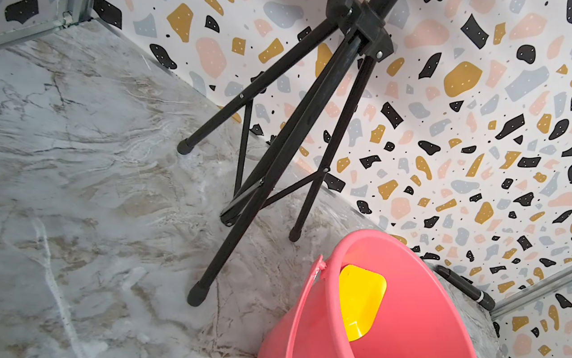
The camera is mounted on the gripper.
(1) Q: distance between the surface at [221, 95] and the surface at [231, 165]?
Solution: 167 mm
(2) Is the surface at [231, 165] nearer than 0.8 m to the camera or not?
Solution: yep
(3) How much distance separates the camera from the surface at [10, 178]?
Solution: 347 mm
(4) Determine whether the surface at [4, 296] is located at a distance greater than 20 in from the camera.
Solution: nope
